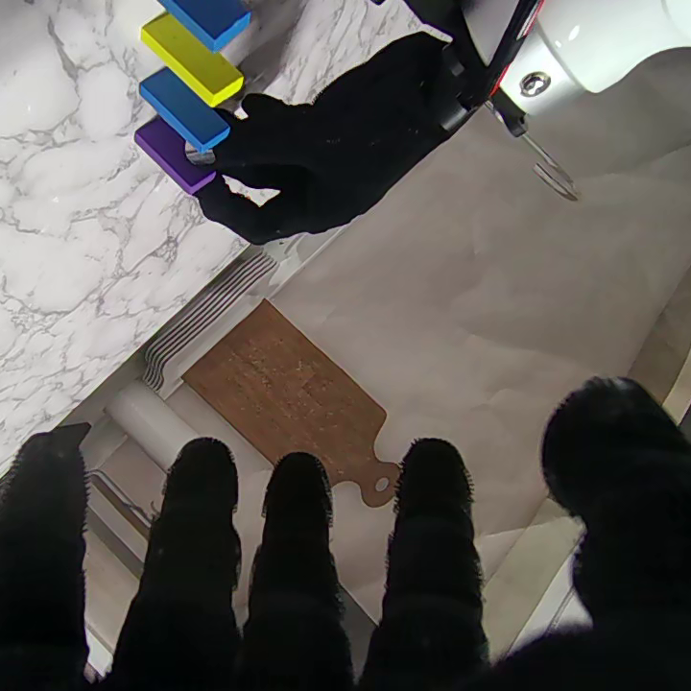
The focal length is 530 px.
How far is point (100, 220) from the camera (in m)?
0.321
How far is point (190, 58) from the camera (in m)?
0.226
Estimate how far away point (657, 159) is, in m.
0.904
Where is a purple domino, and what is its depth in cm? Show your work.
Pixel: (172, 154)
Opposite edges: (144, 125), (205, 186)
Size in the image = √((205 - 144)² + (186 - 125)²) = 86 px
Real size ≈ 4.4 cm
Distance = focal length × real size / size in the image = 530 × 4.4 / 86 = 27.1 cm
